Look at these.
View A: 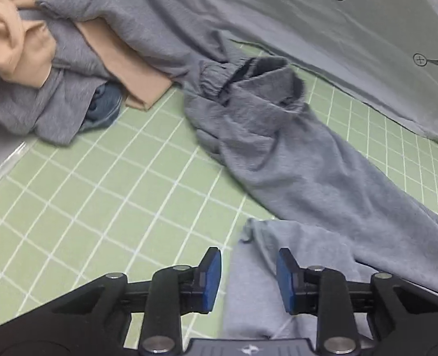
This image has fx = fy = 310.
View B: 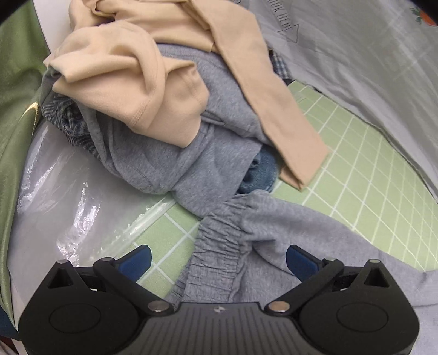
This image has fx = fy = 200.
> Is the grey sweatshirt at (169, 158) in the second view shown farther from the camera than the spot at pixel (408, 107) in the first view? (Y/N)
N
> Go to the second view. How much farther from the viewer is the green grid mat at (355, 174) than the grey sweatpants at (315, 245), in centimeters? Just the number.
9.0
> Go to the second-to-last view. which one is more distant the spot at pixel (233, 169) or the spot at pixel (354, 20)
spot at pixel (354, 20)
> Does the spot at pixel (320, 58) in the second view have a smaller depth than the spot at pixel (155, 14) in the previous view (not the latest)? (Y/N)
Y
